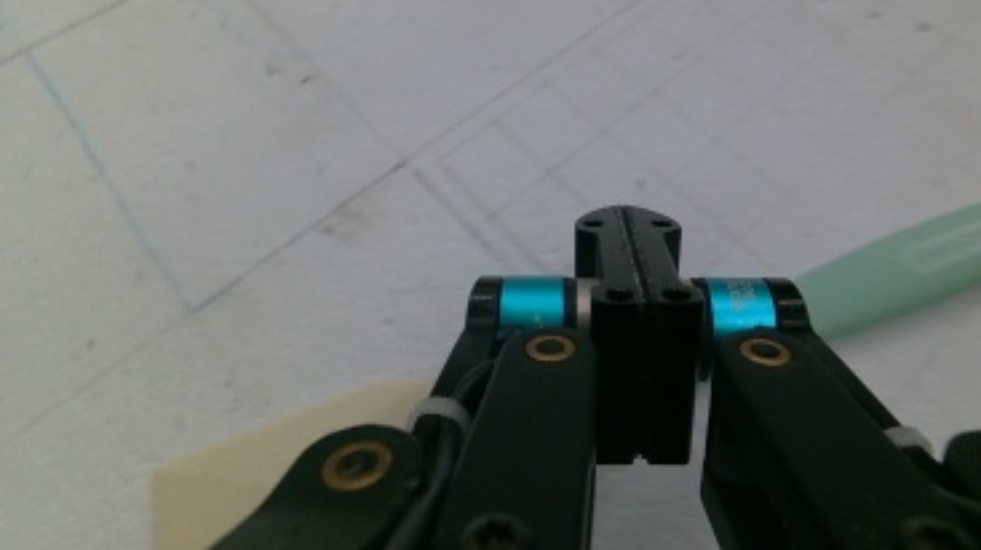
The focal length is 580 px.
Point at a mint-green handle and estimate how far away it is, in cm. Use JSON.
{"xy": [955, 249], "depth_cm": 13.5}
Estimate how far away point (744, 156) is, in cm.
15.5
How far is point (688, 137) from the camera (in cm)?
15.9
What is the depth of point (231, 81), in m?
0.18
